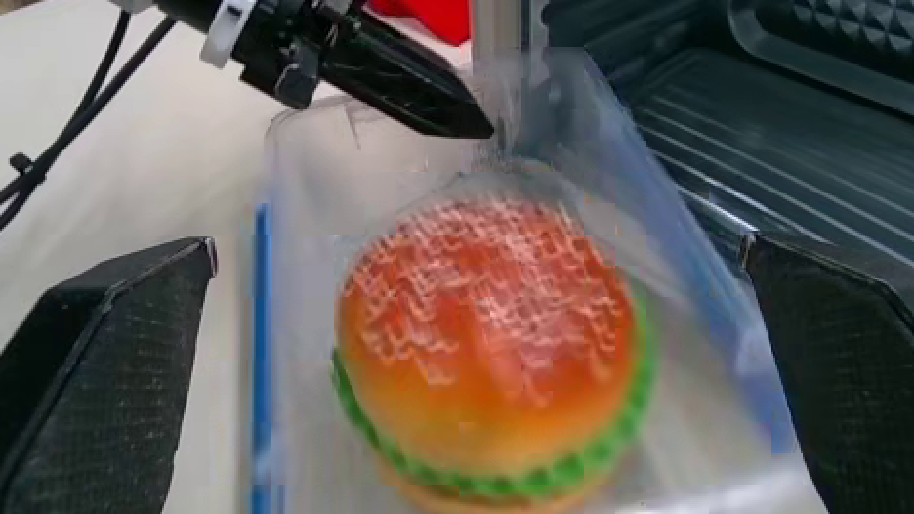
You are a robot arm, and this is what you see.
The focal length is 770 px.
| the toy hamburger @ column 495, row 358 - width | 9cm |
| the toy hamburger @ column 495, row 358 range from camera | 21cm |
